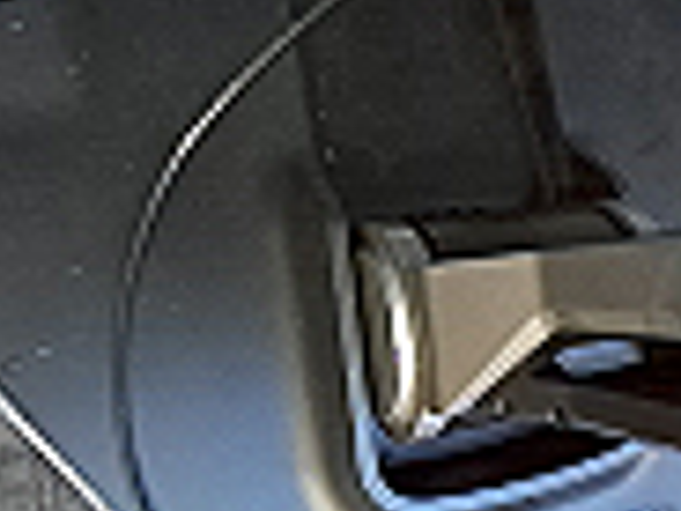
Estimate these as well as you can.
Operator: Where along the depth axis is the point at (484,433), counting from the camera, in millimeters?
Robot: Approximately 459 millimeters.
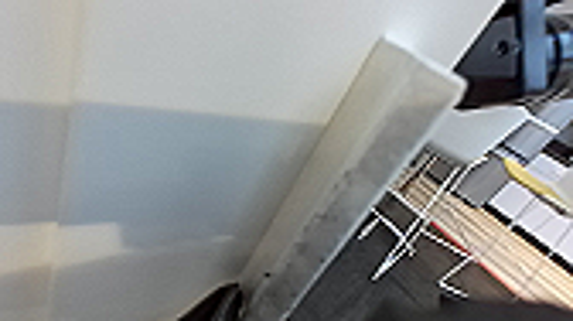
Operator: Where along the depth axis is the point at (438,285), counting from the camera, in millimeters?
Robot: Approximately 1963 millimeters.
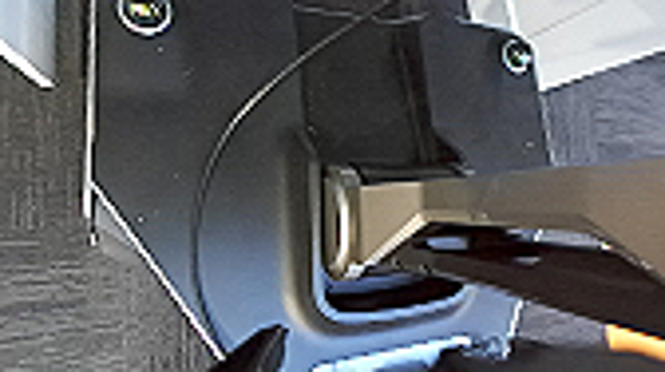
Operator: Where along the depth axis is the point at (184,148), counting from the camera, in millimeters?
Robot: Approximately 384 millimeters.
